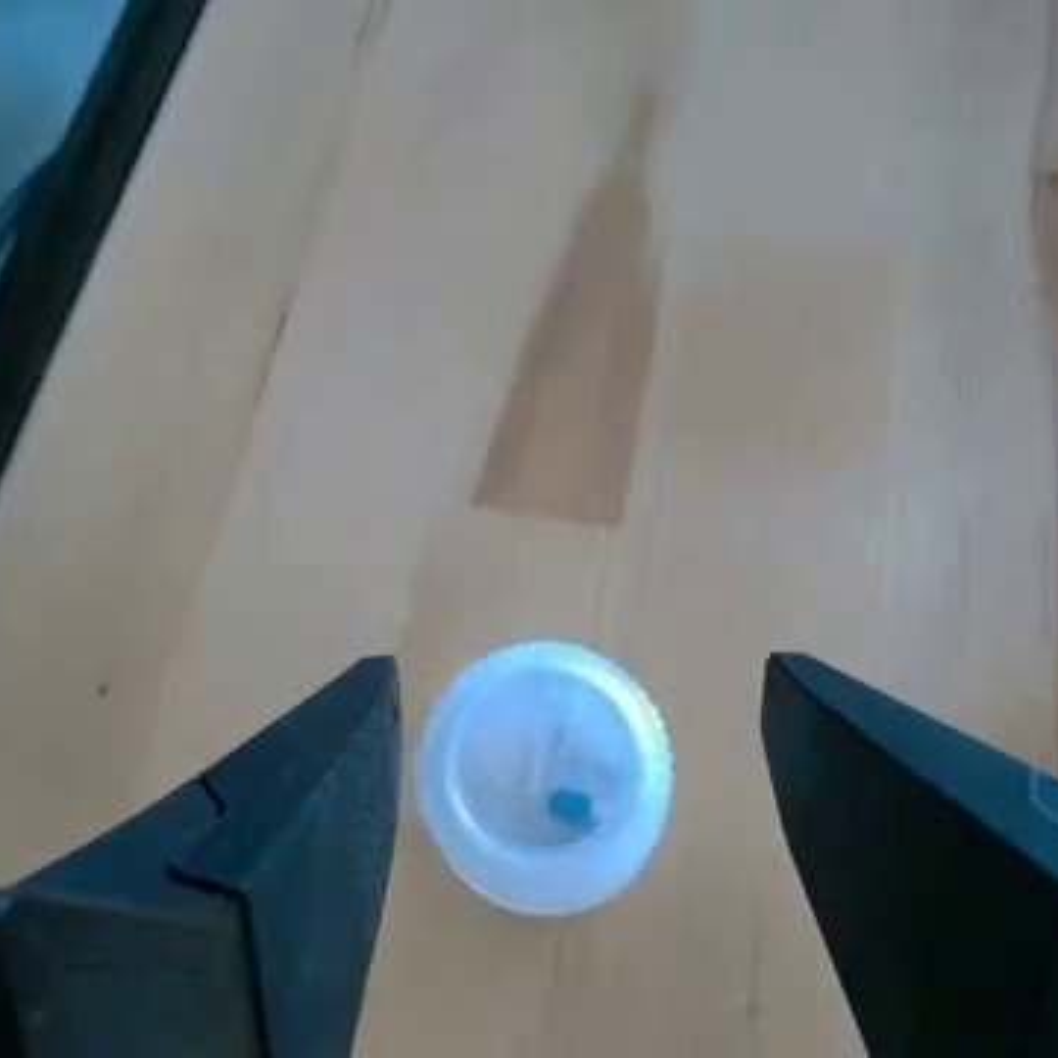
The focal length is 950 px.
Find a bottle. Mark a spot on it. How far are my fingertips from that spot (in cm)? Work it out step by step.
Where the fingertips would meet: pixel (601, 692), depth ~ 10.9 cm
Bottle: pixel (548, 777), depth ~ 17.2 cm
Forward = object depth - fingertip depth = 17.2 - 10.9 = 6.3 cm
Right of the fingertips ~ -0.3 cm
Down from the fingertips ~ 2.6 cm
Distance = sqrt(forward**2 + right**2 + down**2) = sqrt(6.3**2 + (-0.3)**2 + 2.6**2) = 6.8 cm
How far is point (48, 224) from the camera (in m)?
0.227
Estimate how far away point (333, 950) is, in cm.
7.7
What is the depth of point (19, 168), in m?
0.236
